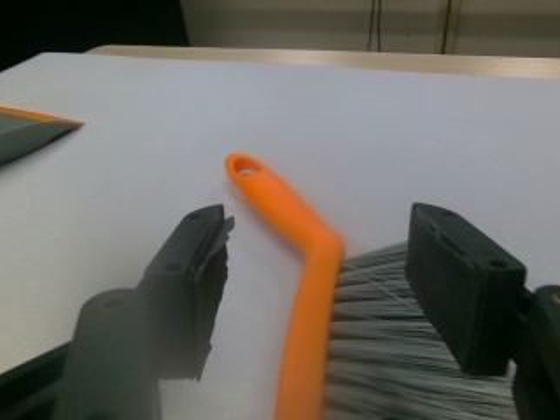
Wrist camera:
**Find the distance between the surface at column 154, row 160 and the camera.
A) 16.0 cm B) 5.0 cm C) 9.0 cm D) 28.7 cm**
D) 28.7 cm

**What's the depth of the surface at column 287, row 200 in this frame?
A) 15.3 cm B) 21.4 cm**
B) 21.4 cm

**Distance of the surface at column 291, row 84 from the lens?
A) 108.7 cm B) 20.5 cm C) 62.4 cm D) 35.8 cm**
D) 35.8 cm

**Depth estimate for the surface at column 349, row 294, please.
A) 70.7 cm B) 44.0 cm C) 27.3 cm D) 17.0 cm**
D) 17.0 cm

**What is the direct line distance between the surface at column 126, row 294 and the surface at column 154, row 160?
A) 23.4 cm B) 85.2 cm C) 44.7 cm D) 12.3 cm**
A) 23.4 cm

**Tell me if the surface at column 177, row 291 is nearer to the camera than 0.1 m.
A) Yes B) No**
A) Yes

